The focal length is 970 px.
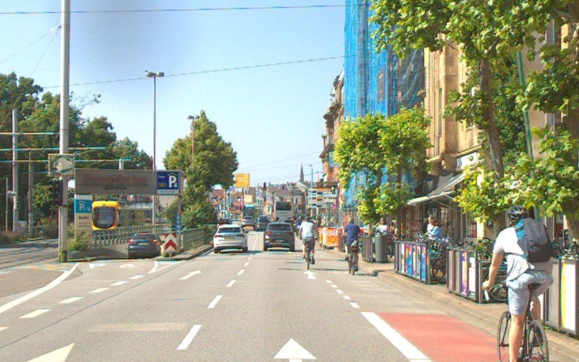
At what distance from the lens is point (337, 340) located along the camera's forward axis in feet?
44.8

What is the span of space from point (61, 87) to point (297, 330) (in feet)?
96.9

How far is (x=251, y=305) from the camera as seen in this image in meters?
19.0

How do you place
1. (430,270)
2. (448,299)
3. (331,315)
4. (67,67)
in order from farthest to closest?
(67,67) → (430,270) → (448,299) → (331,315)

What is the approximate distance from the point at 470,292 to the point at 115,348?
347 inches

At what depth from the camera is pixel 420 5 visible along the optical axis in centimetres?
2178

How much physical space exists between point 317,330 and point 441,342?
2.13m

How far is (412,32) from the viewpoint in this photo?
71.0 ft

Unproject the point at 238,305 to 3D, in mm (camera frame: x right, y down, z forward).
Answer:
(-1001, 2327, 19047)

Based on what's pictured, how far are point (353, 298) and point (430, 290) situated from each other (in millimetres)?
2659

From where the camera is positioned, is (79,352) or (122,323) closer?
(79,352)

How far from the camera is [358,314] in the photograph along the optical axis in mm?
17905

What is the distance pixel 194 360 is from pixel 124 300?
10.1 m

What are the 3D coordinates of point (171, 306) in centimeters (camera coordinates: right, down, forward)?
(-233, 236, 1917)

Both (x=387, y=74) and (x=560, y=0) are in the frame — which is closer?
(x=560, y=0)

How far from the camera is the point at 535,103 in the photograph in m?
17.1

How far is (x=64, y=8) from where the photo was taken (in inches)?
1655

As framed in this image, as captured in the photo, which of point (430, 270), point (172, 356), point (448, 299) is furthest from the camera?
point (430, 270)

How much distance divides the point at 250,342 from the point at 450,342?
9.39 ft

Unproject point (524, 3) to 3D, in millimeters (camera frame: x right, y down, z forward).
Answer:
(3939, -2824, 16374)

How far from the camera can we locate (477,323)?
16.6 metres

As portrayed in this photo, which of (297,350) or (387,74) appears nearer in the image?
(297,350)

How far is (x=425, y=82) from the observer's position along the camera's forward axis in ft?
157
